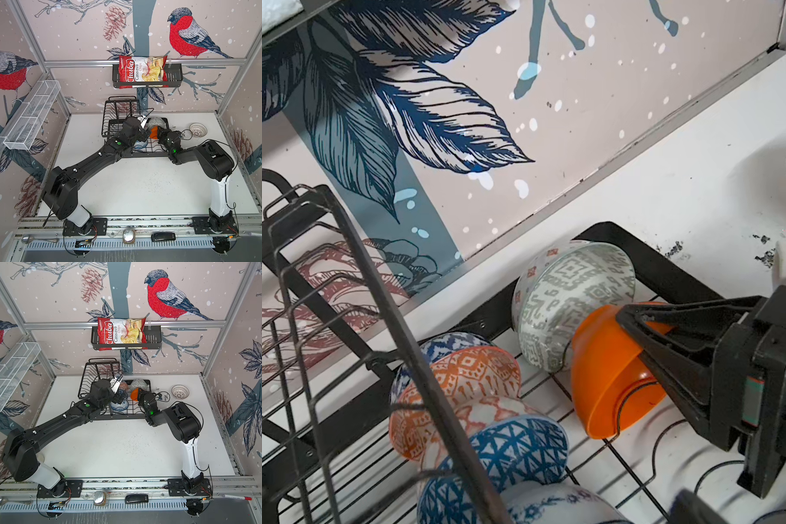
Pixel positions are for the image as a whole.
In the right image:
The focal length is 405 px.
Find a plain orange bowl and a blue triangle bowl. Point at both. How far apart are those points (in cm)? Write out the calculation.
Plain orange bowl: at (601, 382), depth ≈ 26.3 cm
Blue triangle bowl: at (514, 456), depth ≈ 26.0 cm
Offset in the image plane ≈ 7.2 cm
Depth offset = 26.3 - 26.0 = 0.3 cm
Total distance = sqrt(offset in the image plane^2 + depth offset^2) = sqrt(7.2^2 + 0.3^2) = 7.2 cm
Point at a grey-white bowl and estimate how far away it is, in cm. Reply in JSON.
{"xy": [571, 295], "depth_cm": 32.8}
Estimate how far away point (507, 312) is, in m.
0.397
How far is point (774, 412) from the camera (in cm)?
17.6
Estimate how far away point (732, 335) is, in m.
0.183
